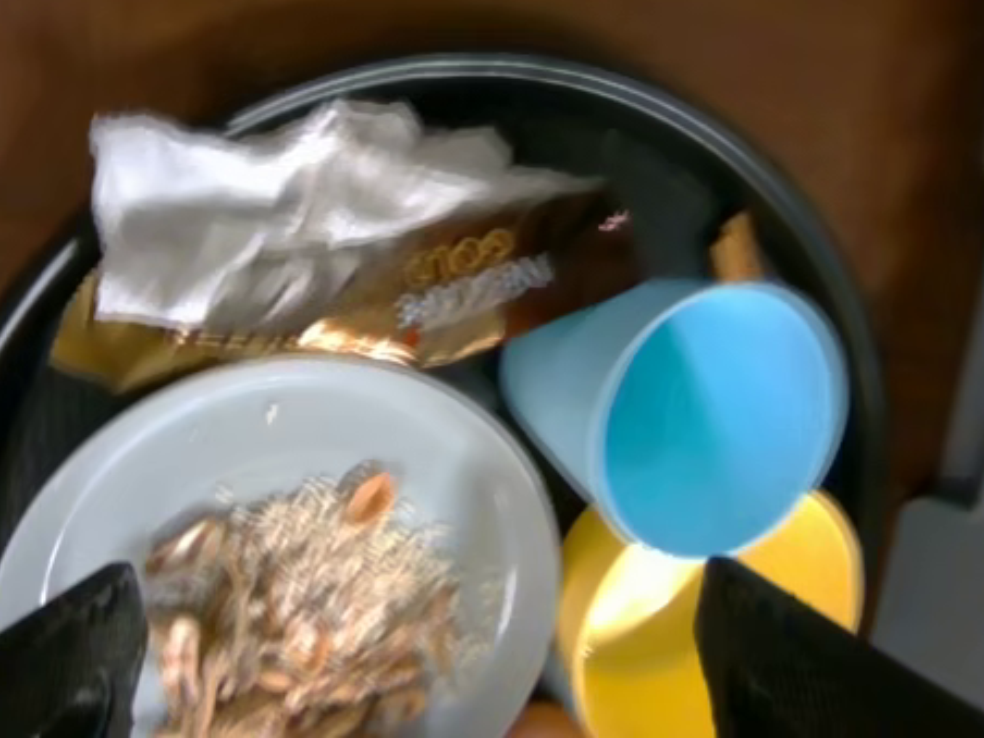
> Determine how far the end effector tips are from the shallow black tray at [586, 120].
19 cm
